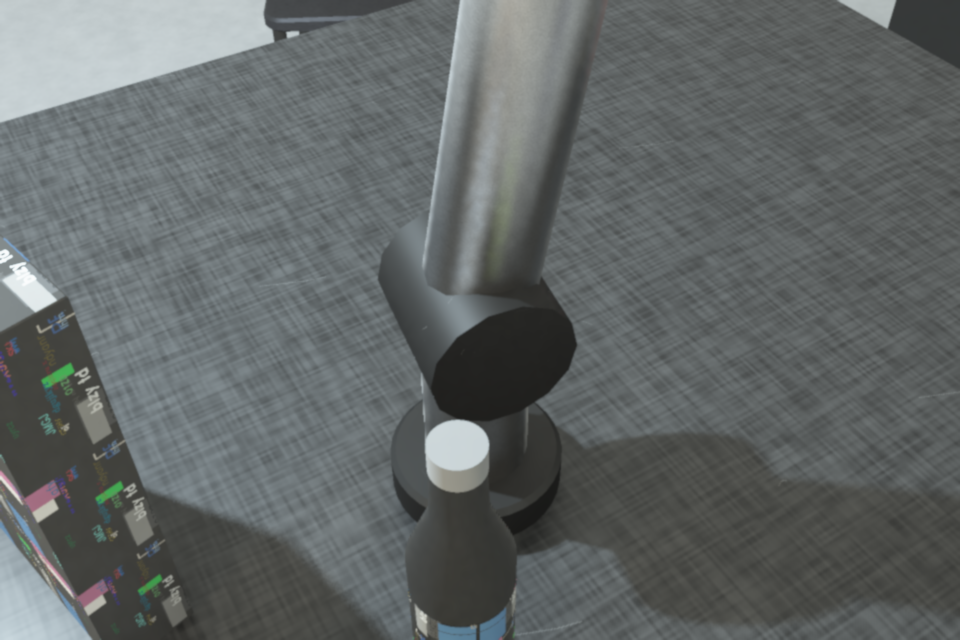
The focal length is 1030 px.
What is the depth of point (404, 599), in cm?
68.6
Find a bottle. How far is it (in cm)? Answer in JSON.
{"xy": [460, 545], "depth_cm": 51.4}
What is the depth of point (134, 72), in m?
2.794
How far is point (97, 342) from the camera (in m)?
0.856
